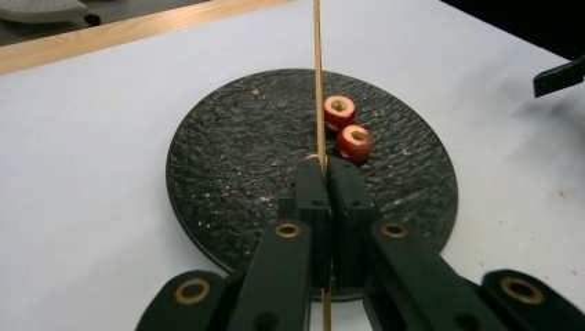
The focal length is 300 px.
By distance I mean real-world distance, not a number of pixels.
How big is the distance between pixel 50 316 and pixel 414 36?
1.495 feet

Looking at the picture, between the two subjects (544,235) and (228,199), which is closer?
(228,199)

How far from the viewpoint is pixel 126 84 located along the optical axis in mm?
283

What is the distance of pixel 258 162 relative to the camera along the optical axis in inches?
8.88

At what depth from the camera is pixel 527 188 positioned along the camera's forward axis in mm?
251

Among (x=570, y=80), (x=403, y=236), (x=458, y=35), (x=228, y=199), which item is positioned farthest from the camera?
(x=458, y=35)

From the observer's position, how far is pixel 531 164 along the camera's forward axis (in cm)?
26.8

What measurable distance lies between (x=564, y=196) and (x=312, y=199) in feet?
0.913

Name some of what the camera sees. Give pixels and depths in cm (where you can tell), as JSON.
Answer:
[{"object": "skewer", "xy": [318, 71]}, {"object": "plate", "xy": [228, 153], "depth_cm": 22.4}]

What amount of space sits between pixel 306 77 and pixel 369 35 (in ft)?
0.540

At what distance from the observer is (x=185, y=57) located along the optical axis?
31.9 cm

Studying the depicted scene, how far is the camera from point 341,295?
6.42 inches

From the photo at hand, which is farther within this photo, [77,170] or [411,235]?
[77,170]

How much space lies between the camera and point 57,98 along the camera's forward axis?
0.264 meters

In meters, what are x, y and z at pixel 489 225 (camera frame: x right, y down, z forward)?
(0.149, 0.045, 0.225)

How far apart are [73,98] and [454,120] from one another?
14.18 inches

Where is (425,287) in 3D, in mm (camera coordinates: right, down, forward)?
(24, 22, 53)

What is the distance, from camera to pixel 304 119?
0.848 feet
